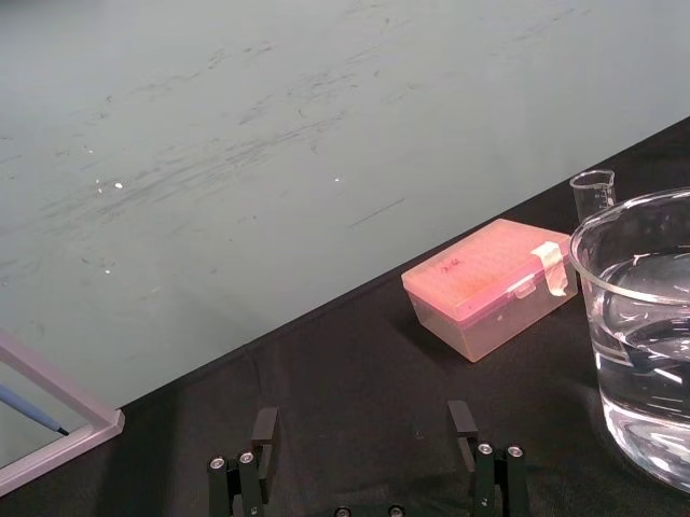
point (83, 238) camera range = 57.5 centimetres
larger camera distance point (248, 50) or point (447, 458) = point (248, 50)
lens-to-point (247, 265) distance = 67.8 centimetres
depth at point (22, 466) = 37.3 centimetres
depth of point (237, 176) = 62.1 centimetres
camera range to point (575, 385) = 25.9 centimetres
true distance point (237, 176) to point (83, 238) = 22.4 centimetres
